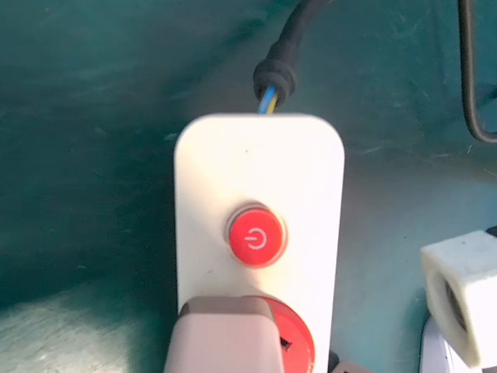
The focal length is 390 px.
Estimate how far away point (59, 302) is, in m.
0.111
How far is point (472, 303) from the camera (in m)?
0.112
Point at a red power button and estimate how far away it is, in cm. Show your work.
Location: (255, 232)
Opposite edges: (234, 215), (277, 258)
Size in the image = sqrt((277 - 234)^2 + (258 - 215)^2) = 61 px
Actual size: about 1.4 cm
Depth = focal length * actual size / size in the image = 390 * 1.4 / 61 = 9.0 cm
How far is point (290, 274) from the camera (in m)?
0.101
